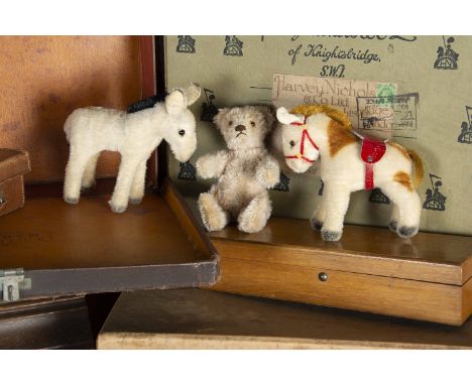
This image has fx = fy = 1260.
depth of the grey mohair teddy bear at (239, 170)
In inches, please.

Its depth is about 42.1 in.

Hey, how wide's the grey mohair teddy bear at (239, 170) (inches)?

2.8 in or so.

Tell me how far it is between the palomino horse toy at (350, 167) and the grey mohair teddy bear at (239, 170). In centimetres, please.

Close to 10.0 cm.

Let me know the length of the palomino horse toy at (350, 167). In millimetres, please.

Somewhere around 142 mm.

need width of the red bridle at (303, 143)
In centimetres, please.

Roughly 2.6 cm.

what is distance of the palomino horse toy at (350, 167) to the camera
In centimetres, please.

Somewhere near 102.8 cm.

